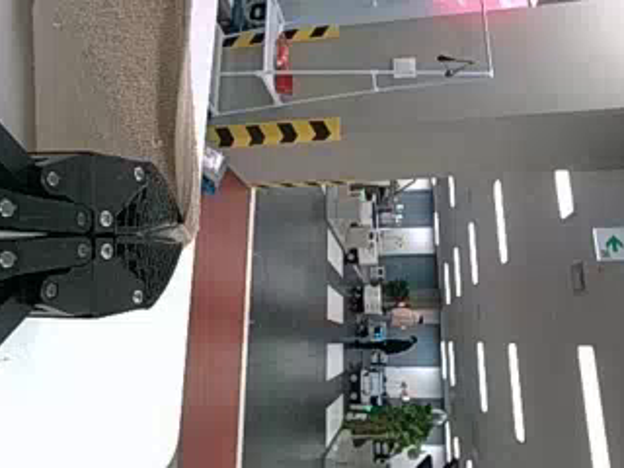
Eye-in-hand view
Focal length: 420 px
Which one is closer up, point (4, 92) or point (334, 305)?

Point (4, 92)

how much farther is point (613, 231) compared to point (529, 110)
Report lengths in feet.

Around 2.1 feet

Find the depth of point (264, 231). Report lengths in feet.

Around 12.2 feet

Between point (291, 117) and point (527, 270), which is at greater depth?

Point (527, 270)

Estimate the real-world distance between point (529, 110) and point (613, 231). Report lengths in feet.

Around 4.1 feet

